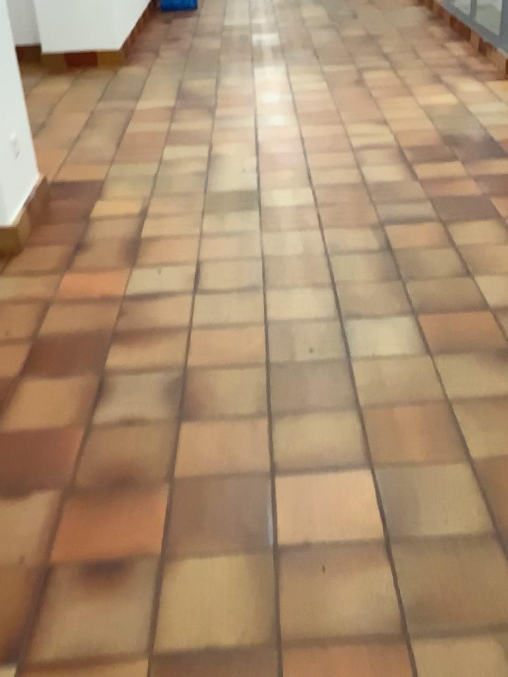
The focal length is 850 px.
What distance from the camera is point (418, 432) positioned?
2.25 metres

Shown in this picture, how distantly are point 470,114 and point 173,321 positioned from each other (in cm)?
270

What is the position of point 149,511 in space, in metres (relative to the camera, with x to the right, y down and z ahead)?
(-0.25, 0.41, 2.06)

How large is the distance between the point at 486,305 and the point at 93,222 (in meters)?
1.73

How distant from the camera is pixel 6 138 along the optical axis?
3.43 metres

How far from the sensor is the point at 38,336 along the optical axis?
2828mm

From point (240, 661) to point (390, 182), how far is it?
2696 mm

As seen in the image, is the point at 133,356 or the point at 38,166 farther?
the point at 38,166

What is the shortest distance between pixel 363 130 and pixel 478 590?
10.7 ft

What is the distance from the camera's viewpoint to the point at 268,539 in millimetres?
1949

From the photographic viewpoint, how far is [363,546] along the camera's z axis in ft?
6.25

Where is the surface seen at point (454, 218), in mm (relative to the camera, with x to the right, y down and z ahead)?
(839, -504, 3505)

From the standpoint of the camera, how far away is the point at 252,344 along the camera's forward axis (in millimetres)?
2698

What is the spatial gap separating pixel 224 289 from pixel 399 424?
99 centimetres

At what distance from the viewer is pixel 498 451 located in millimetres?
2158

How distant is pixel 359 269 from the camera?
3124mm

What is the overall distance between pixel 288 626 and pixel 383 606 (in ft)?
0.65

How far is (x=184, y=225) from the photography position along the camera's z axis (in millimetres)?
3586

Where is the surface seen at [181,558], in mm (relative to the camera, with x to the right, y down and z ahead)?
(-159, 483, 1917)
